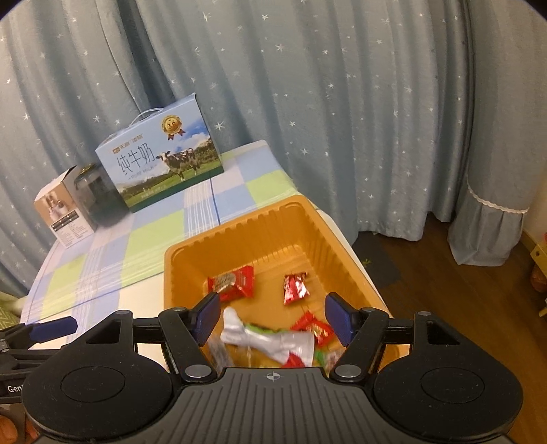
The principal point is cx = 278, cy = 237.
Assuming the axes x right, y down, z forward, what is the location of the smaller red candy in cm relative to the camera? 2.6, 6.4, 30.4
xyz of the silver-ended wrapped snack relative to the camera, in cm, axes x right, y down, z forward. -0.7, 10.8, 25.0
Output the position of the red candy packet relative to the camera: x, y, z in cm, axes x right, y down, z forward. -4.7, 5.8, 31.7
